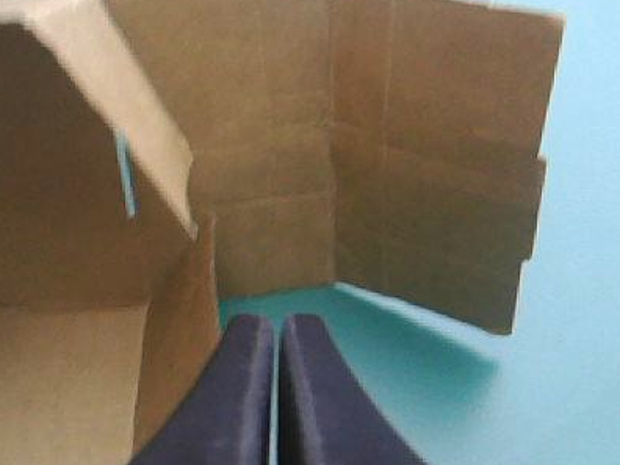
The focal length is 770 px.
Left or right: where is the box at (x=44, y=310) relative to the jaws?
That's left.
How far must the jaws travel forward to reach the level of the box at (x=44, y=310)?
Estimated 10.3in.
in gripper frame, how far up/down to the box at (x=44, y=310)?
You'd move 5.8in down.
